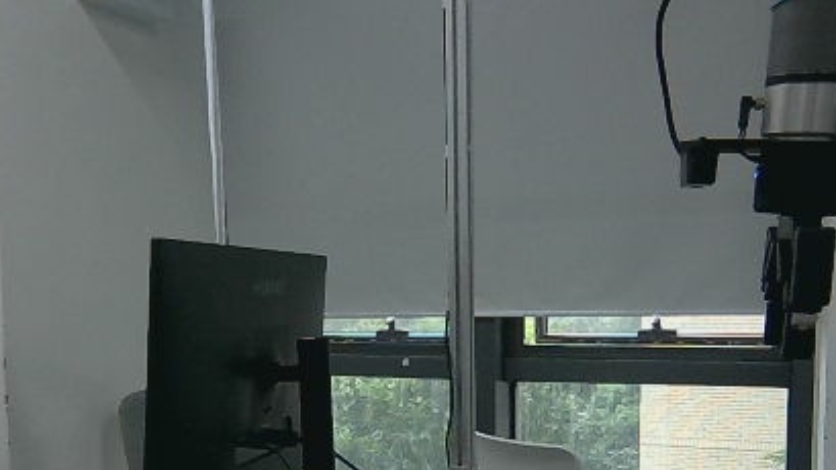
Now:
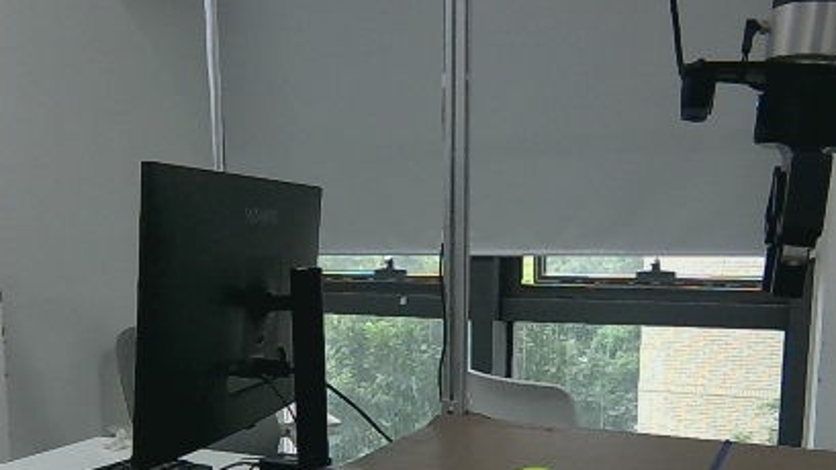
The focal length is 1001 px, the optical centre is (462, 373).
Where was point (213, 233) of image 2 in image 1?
[222, 306]
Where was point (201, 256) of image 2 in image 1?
[210, 329]
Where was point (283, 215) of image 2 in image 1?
[289, 285]
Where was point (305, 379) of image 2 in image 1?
[314, 450]
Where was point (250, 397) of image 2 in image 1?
[258, 467]
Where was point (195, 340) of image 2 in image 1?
[204, 412]
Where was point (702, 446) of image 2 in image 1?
out of view
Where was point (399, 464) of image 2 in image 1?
out of view
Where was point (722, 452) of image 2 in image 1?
out of view
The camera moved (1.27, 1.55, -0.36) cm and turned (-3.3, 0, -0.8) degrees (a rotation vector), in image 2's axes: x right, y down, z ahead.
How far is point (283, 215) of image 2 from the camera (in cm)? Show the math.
In image 1: (289, 285)
Lens distortion: small
Without the rotation = (289, 285) rotated by (3.3, 0, 0.8) degrees = (289, 224)
Shift in y = 224 − 215 = 9 px, too small to triangulate
Depth ≈ 153.0 cm
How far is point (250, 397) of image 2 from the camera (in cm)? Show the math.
In image 1: (258, 467)
Lens distortion: small
Without the rotation = (258, 467) rotated by (3.3, 0, 0.8) degrees = (258, 406)
Shift in y = 406 − 397 = 9 px, too small to triangulate
Depth ≈ 143.4 cm
